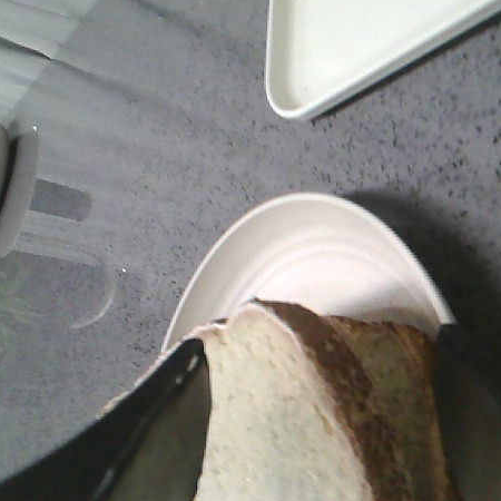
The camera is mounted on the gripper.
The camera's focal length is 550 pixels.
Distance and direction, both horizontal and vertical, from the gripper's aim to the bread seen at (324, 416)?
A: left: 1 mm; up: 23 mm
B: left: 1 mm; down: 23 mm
B
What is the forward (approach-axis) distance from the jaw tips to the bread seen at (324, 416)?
15 mm
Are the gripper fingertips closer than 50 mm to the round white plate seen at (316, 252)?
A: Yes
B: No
B
